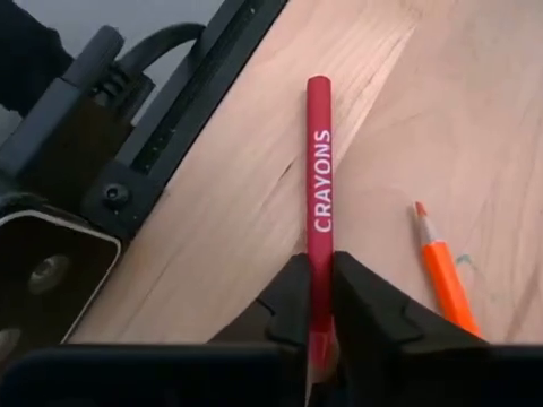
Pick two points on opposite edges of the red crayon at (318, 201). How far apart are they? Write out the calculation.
Actual size: about 7.9 cm
Edge pixels: (317, 76), (321, 369)
Size in the image = sqrt((321 - 317)^2 + (369 - 76)^2) = 293 px
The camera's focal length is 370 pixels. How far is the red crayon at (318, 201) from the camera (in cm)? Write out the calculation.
Depth = focal length * actual size / size in the image = 370 * 7.9 / 293 = 10.0 cm
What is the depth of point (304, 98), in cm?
10.9
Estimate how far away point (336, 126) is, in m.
0.107
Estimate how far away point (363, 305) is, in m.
0.073
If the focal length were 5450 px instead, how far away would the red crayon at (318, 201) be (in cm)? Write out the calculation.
Depth = focal length * actual size / size in the image = 5450 * 7.9 / 293 = 146.9 cm
